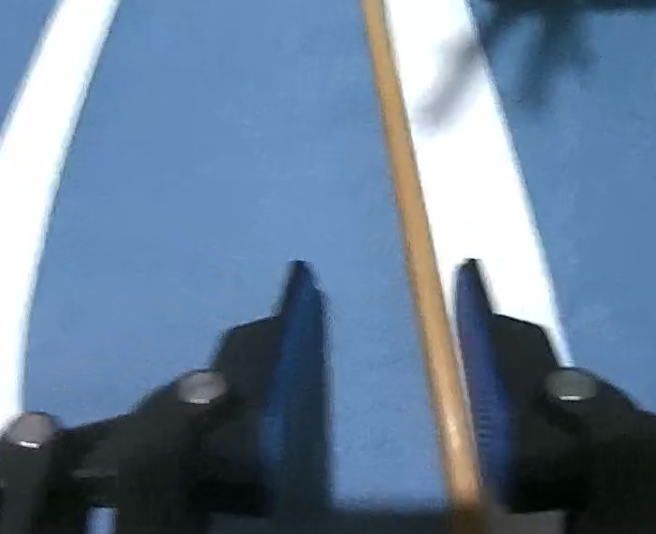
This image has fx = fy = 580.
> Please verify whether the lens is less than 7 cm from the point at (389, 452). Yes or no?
No
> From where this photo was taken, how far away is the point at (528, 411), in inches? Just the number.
3.1
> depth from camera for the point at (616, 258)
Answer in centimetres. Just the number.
13.3
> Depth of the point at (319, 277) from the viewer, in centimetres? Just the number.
13.9
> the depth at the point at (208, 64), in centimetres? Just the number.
17.5
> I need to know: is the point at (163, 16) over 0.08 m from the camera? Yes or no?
Yes
